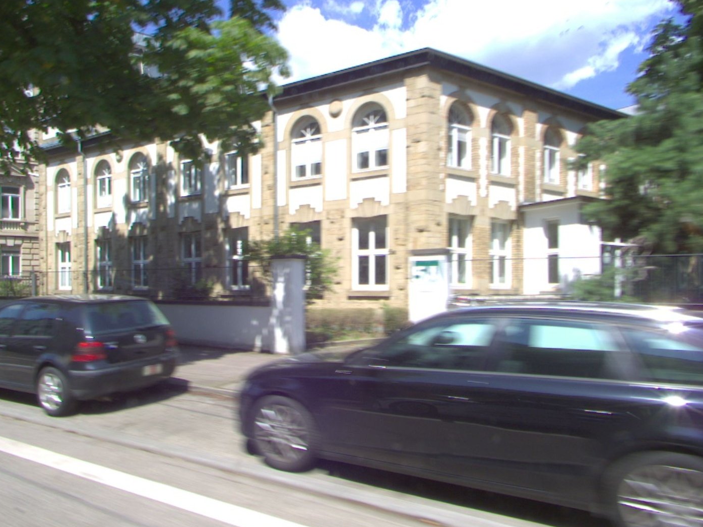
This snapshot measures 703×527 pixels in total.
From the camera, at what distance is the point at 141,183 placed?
21105 mm

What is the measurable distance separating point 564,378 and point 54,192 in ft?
85.1

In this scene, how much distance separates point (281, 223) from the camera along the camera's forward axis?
1742 centimetres

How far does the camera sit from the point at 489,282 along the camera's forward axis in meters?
16.6

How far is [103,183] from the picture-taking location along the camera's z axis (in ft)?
75.0

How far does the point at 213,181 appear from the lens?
19.0 metres

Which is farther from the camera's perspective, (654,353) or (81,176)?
(81,176)

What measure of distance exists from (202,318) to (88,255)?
578 inches

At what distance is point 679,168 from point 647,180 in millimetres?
635

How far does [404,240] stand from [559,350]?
39.5 ft

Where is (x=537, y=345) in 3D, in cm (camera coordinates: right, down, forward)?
(157, 67, 432)

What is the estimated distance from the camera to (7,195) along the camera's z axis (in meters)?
31.2

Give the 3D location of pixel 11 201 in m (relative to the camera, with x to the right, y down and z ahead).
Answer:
(-22.38, -3.97, 31.06)

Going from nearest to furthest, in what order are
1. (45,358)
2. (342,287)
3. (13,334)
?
1. (45,358)
2. (13,334)
3. (342,287)

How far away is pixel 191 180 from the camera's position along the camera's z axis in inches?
851

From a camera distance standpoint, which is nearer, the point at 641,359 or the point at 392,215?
the point at 641,359

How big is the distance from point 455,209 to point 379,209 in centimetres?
235

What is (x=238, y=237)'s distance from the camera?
18570 millimetres

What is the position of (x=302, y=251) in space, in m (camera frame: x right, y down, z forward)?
(-1.10, -0.25, 10.97)

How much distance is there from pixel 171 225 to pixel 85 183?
20.1 feet

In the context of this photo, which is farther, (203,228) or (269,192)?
(203,228)

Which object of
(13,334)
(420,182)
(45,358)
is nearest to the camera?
(45,358)

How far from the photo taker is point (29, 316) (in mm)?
6295
